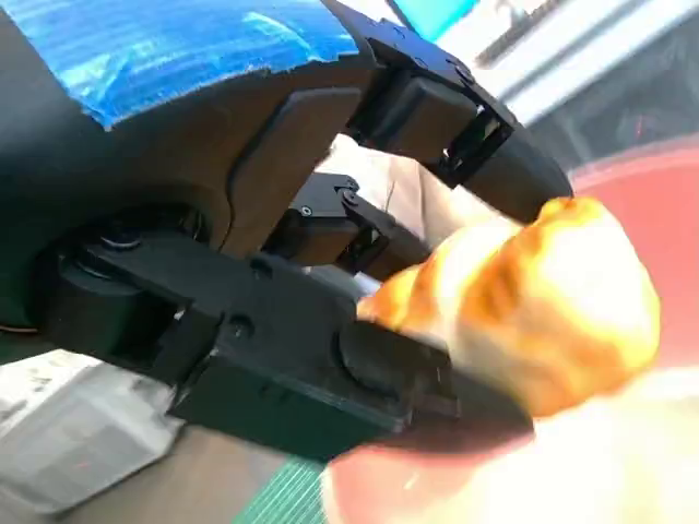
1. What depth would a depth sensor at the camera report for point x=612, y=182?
Its depth is about 21.2 cm.
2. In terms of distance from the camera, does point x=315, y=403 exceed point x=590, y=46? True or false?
false
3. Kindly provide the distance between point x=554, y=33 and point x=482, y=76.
Close to 14.8 cm.
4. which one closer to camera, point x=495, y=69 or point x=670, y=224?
Should be point x=670, y=224.
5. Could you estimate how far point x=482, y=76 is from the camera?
The depth is 86.7 cm.
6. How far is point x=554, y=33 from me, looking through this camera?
Depth: 81.5 cm.
